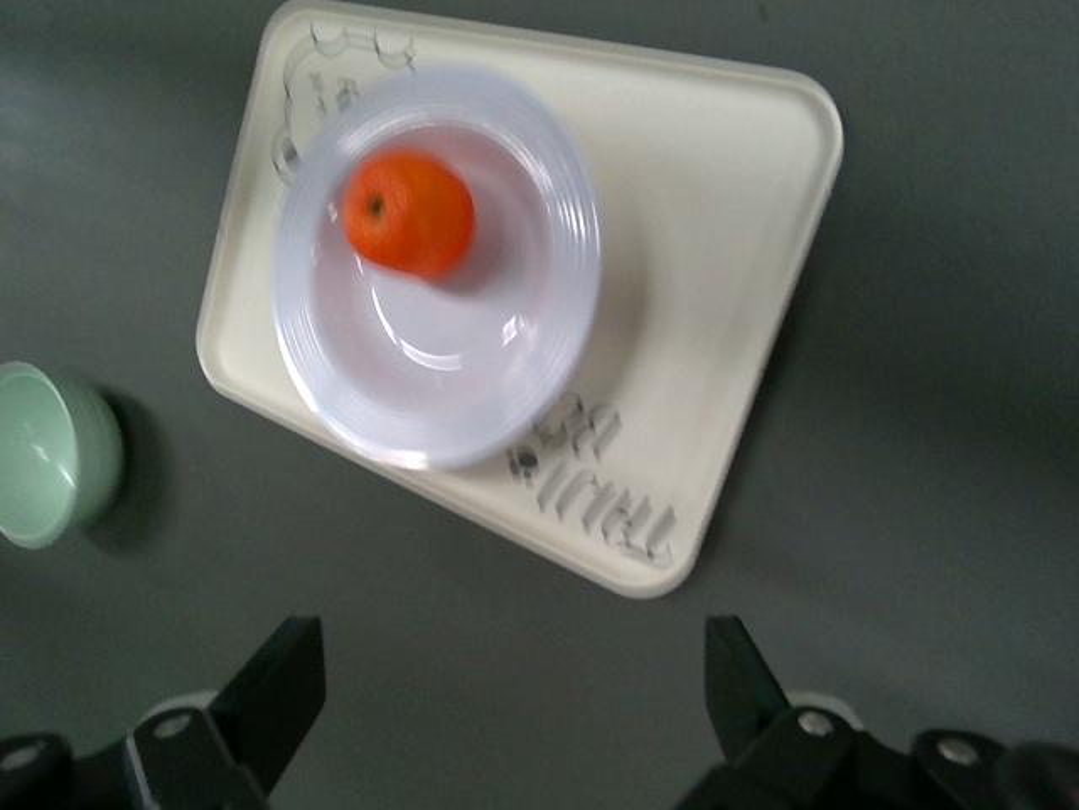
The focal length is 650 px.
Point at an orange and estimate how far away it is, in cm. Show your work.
Pixel: (407, 206)
Edge pixels: (343, 192), (473, 229)
Size in the image = sqrt((473 - 343)^2 + (229 - 192)^2) = 135 px
Physical size ≈ 7.3 cm
Distance from the camera = focal length * physical size / size in the image = 650 * 7.3 / 135 = 35.1 cm
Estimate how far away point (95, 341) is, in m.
0.54
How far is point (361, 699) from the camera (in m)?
0.43
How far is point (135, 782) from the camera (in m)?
0.09
